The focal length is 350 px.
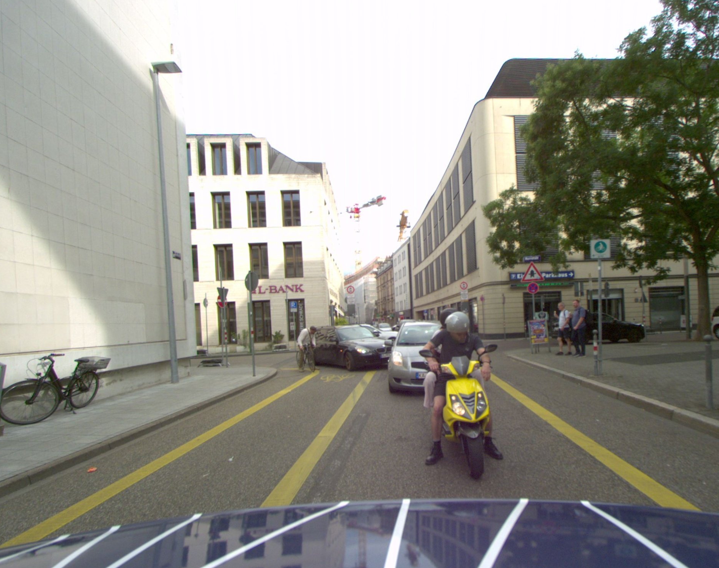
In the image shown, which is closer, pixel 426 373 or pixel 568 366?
pixel 426 373

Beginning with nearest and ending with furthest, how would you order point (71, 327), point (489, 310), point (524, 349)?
point (71, 327)
point (524, 349)
point (489, 310)

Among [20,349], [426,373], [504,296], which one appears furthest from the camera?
[504,296]

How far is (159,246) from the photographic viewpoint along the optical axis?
34.7 ft

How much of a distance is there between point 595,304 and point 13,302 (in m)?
30.6

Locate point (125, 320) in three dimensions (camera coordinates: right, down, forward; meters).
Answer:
(-5.35, 0.91, 8.96)

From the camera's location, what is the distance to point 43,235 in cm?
723

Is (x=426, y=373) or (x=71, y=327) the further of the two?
(x=71, y=327)

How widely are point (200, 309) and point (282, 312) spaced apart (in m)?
5.51

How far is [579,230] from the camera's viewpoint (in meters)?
14.1

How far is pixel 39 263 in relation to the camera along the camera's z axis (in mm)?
7073

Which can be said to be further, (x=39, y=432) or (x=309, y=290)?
(x=309, y=290)

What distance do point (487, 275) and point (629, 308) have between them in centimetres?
1118

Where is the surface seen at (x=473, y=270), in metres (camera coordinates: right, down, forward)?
(9.83, -1.17, 28.63)

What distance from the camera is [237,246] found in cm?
2629

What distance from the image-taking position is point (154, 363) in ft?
31.8

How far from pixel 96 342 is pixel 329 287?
63.7ft

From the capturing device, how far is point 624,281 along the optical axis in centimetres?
2404

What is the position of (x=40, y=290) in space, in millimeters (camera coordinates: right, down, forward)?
(-5521, 184, 7036)

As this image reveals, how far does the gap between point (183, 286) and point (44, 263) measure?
428 cm

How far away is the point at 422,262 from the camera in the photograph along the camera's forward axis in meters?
55.6

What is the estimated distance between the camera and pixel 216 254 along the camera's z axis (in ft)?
87.6

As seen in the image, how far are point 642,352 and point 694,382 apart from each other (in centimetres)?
534
